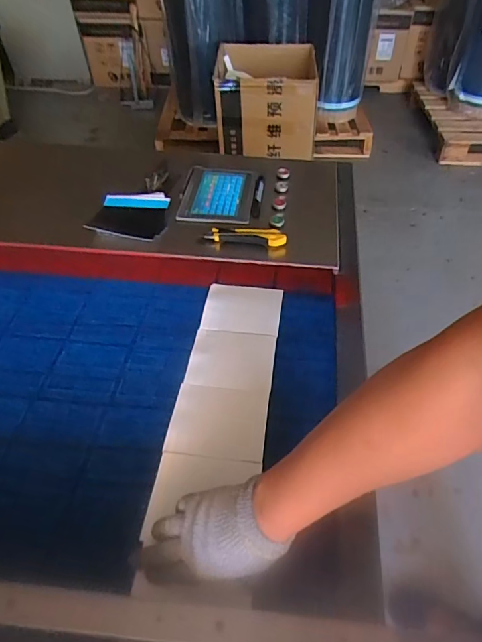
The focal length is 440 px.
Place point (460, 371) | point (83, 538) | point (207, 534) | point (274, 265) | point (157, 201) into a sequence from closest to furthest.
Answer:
point (460, 371), point (207, 534), point (83, 538), point (274, 265), point (157, 201)

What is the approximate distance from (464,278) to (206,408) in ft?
5.397

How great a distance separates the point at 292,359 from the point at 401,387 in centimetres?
36.3

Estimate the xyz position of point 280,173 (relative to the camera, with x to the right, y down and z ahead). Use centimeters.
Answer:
(9.1, -33.4, 97.9)

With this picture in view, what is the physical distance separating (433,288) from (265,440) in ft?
4.895

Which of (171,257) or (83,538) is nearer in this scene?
(83,538)

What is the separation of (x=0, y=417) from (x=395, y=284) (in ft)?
5.175

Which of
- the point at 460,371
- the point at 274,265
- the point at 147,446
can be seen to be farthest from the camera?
the point at 274,265

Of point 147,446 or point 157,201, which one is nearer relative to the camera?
point 147,446

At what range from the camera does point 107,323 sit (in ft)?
2.335

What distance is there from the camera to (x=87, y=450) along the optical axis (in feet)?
1.851

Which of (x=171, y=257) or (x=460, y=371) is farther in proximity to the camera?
(x=171, y=257)

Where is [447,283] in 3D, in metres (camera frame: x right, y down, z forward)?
(0.888, -0.162, 1.827)

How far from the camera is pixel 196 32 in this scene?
8.021 ft

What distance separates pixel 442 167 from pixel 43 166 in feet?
7.406

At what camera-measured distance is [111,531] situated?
49.6 centimetres

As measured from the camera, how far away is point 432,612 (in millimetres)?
1017

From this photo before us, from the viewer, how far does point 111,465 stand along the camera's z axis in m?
0.551

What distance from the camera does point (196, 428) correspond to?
1.878ft

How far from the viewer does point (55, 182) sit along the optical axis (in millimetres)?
1174

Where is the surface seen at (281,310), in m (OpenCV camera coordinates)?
(0.066, -0.018, 0.701)

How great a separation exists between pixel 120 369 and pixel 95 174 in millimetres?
656

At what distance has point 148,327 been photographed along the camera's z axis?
699mm
